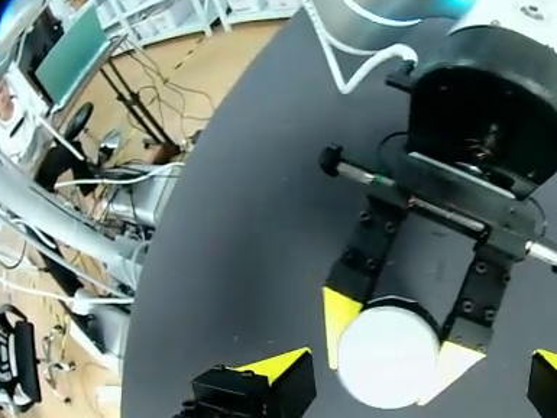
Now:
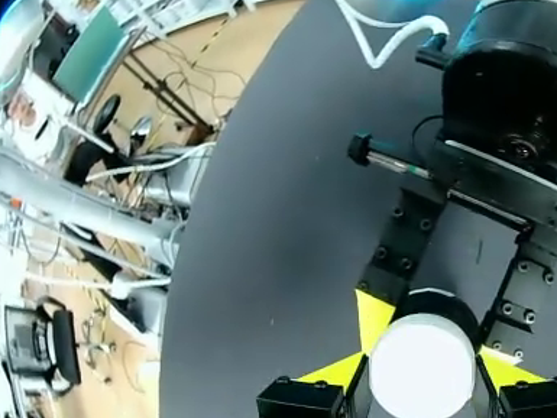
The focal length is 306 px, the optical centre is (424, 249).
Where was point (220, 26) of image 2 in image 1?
[195, 45]
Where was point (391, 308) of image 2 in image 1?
[357, 305]
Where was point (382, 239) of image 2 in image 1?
[348, 242]
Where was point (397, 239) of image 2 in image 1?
[363, 240]
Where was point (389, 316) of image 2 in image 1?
[356, 311]
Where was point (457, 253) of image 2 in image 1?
[418, 271]
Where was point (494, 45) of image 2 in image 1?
[455, 62]
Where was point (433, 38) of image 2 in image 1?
[402, 64]
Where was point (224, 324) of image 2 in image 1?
[188, 338]
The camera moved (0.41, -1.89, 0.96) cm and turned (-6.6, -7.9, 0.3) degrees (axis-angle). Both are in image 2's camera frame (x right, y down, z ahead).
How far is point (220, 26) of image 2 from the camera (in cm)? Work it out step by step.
Same point in image 1: (195, 45)
Lens distortion: too large to triangulate
Depth by eye ≈ 152.0 cm
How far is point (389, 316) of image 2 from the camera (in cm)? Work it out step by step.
Same point in image 1: (356, 311)
Lens distortion: small
Without the rotation = (356, 311) rotated by (6.6, 7.9, -0.3) degrees = (400, 274)
Parallax in y = 274 - 316 = -42 px
Pixels from centre = 274 - 249 = 25 px
Depth = (focal length * move down - pixels from centre * move ahead) / parallax = (306 * (-1.89) - 25 * 0.96) / (-42) = (-578.34 - 24) / (-42) = -602.34 / (-42) = 14.3 cm
